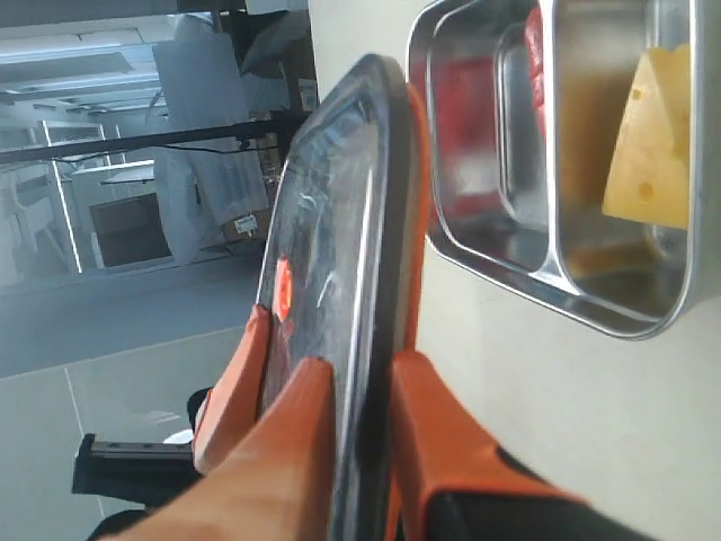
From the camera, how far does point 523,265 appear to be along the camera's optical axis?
29.7cm

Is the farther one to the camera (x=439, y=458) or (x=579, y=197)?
(x=579, y=197)

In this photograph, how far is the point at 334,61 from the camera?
2.603 feet

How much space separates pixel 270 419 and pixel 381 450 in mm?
31

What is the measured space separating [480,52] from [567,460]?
267 mm

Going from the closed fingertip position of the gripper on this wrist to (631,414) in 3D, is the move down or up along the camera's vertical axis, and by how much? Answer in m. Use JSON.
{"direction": "down", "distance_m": 0.055}

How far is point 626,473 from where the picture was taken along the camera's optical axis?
30.7 centimetres

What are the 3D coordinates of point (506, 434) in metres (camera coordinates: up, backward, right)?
(-0.145, -0.431, 0.113)

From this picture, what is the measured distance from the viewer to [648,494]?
0.293 metres

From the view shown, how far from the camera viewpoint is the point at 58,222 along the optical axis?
110.75 inches

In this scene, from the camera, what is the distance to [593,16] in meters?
0.241

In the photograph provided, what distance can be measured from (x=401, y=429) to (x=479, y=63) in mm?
309

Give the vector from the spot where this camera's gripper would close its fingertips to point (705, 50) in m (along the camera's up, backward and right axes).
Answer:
(0.093, -0.049, 0.103)

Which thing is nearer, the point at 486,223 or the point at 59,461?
the point at 486,223

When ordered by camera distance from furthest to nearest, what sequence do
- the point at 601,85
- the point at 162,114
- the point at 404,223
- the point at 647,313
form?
the point at 162,114 → the point at 601,85 → the point at 647,313 → the point at 404,223

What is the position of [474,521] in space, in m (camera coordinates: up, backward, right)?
(-0.030, -0.062, 0.013)

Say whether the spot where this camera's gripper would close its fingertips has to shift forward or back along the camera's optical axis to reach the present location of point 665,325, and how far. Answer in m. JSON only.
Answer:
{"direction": "forward", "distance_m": 0.069}

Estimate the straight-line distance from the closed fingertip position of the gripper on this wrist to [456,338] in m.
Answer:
0.389

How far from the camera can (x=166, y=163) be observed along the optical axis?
204.2 cm

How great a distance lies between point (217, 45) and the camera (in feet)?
6.569

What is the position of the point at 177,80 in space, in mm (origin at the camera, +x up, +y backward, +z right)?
(589, -1981, -644)

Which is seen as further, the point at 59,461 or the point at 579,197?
the point at 59,461

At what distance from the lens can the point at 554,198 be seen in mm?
256

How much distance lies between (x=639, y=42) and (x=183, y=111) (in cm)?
191.6

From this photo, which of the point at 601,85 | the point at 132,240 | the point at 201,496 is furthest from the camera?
the point at 132,240

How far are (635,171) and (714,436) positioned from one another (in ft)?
0.408
